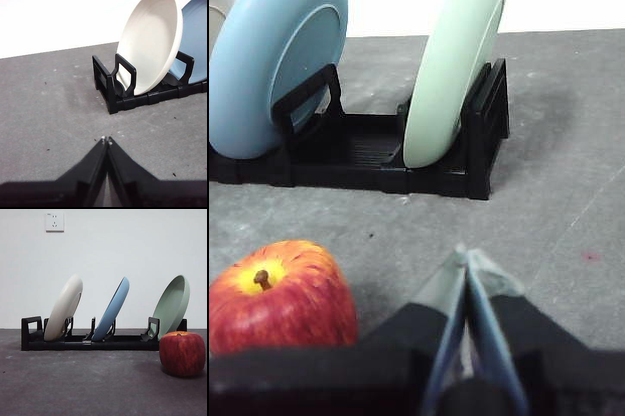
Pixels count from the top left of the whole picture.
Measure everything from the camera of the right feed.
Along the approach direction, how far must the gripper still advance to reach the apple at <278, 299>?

The apple at <278, 299> lies ahead of the gripper tips, along the gripper axis, by 5.6 cm.

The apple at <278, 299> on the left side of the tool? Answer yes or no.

yes

